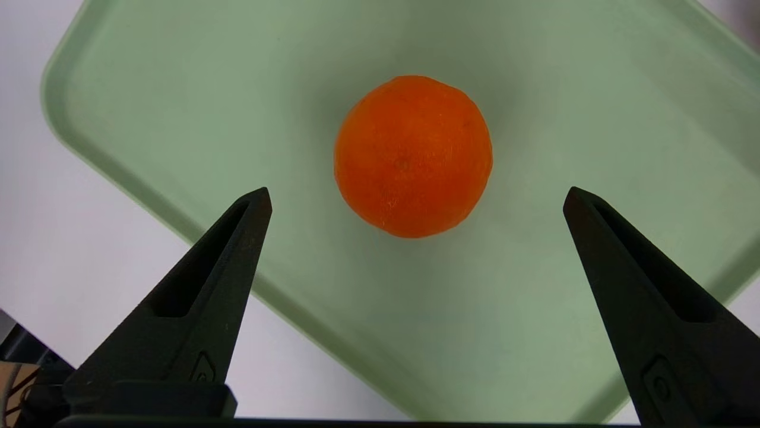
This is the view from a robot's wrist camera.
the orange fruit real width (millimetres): 68
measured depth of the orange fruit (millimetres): 153
